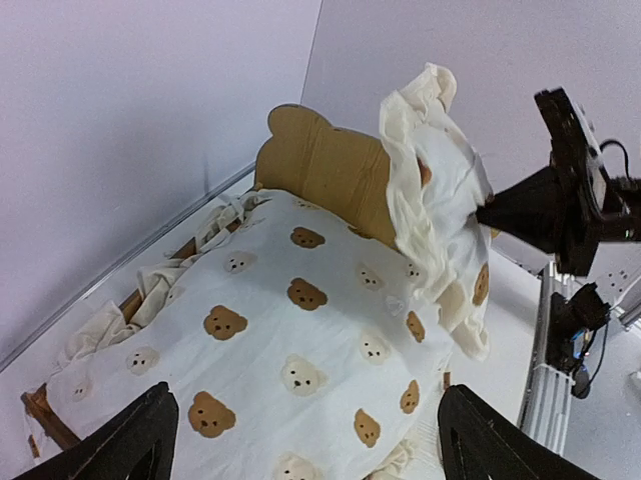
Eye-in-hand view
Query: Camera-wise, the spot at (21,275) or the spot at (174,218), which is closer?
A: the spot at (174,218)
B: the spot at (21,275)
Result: B
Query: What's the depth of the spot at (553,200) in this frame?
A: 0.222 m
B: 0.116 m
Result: A
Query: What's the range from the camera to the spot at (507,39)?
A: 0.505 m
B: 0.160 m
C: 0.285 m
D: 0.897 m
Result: A
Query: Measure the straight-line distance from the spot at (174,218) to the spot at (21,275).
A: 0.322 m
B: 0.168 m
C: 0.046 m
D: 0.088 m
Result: A
